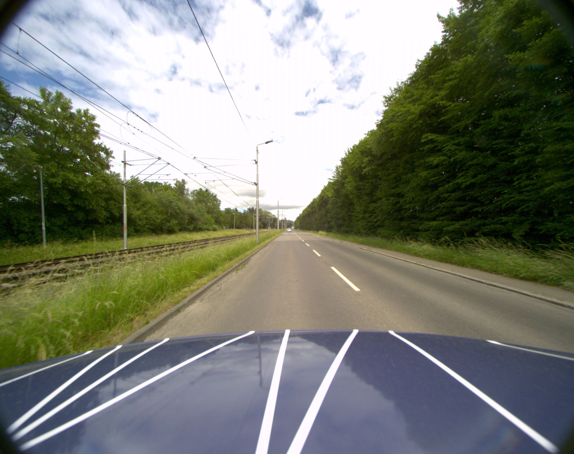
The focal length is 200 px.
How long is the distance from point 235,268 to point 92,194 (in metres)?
20.6

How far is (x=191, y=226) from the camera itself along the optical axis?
147 ft

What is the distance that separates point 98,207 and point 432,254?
95.0 feet

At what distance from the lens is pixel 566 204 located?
299 inches

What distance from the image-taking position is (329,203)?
44394 mm

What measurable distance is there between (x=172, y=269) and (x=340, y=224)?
3379cm

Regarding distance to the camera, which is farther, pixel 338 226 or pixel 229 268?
pixel 338 226

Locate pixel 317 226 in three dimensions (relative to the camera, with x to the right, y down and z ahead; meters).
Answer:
(9.68, -1.02, 65.77)

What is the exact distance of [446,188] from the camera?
11.0 m

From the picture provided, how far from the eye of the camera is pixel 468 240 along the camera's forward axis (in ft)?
35.9

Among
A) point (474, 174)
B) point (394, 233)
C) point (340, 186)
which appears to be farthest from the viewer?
point (340, 186)

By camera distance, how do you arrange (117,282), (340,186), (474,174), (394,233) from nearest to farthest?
(117,282)
(474,174)
(394,233)
(340,186)

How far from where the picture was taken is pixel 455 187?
10302 mm

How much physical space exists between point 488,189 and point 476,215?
1.43m

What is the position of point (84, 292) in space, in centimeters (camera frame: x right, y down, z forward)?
(-333, 103, 329)

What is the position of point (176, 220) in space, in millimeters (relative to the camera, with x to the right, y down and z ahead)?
(-19983, -1528, 36165)

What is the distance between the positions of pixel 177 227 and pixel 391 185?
3704 centimetres

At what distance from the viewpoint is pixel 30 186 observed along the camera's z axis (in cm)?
1543

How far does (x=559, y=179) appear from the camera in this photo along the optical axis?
6.57 m

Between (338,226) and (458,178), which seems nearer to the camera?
(458,178)

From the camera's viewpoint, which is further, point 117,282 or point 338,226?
point 338,226

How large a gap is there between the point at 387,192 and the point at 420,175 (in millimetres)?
5793

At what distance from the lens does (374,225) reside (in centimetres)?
2198
